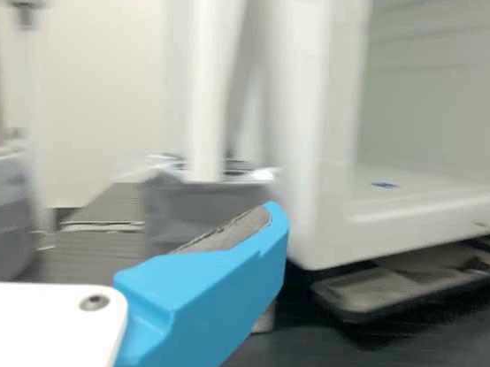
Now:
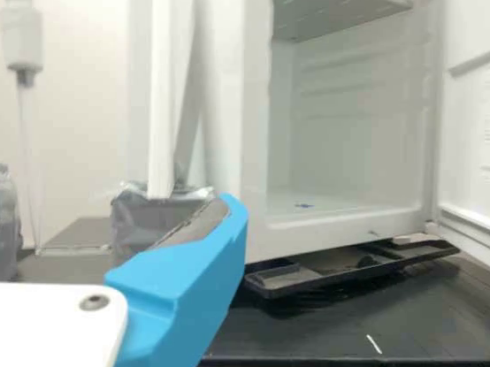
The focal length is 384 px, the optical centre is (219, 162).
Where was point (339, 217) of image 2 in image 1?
[438, 206]
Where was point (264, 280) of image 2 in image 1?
[342, 293]
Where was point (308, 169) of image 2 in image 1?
[378, 136]
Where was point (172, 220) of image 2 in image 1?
[220, 212]
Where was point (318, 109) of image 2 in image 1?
[397, 61]
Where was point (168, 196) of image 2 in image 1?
[214, 180]
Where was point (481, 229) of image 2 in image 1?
out of view
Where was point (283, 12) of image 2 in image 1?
out of view
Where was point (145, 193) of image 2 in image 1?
[185, 175]
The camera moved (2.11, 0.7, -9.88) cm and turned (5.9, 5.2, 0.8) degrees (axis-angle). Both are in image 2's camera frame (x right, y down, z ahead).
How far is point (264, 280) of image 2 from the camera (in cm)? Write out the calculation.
Match in image 1: (342, 293)
Lens distortion: small
Without the rotation = (342, 293) rotated by (-5.9, -5.2, -0.8) degrees = (311, 333)
Parallax in y = 333 − 280 = 53 px
Pixels from centre = 333 − 162 = 171 px
Depth = (focal length × move down − pixels from centre × move ahead) ÷ parallax = (384 × 0.7 − 171 × (-9.88)) ÷ 53 = (268.8 − (-1689.48)) ÷ 53 = 1958.28 ÷ 53 = 36.9 cm
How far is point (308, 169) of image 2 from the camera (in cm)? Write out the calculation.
Match in image 1: (378, 136)
Lens distortion: small
Without the rotation = (378, 136) rotated by (-5.9, -5.2, -0.8) degrees = (338, 174)
Parallax in x = 338 − 308 = 30 px
Pixels from centre = 338 − 219 = 119 px
Depth = (focal length × move right − pixels from centre × move ahead) ÷ parallax = (384 × 2.11 − 119 × (-9.88)) ÷ 30 = (810.24 − (-1175.72)) ÷ 30 = 1985.96 ÷ 30 = 66.2 cm
